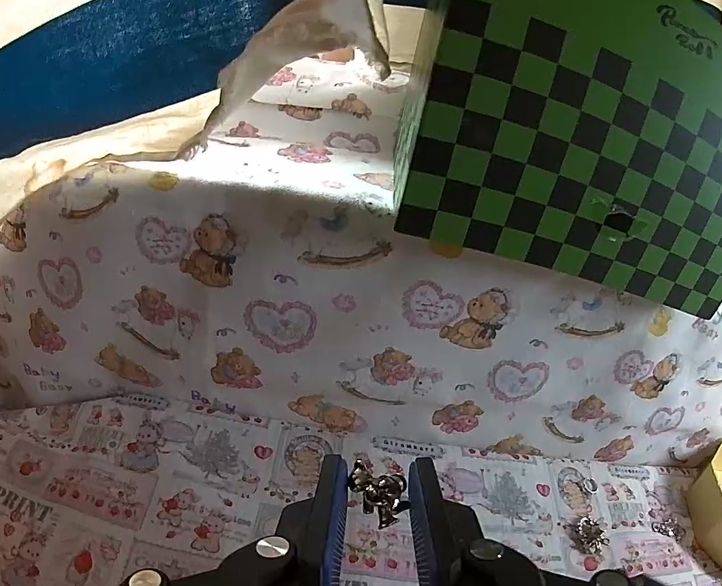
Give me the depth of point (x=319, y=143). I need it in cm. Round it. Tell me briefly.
Point (x=319, y=143) appears at a camera distance of 25 cm.
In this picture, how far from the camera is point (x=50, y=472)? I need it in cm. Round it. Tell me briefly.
Seen from the camera, point (x=50, y=472) lies at a depth of 18 cm.
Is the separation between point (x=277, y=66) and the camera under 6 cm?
No.
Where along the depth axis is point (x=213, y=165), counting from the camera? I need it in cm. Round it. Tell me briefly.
Along the camera's viewing axis, point (x=213, y=165) is 19 cm out.
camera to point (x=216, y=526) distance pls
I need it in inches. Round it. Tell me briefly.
Point (x=216, y=526) lies at roughly 7 in from the camera.
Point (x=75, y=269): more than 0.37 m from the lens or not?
No.
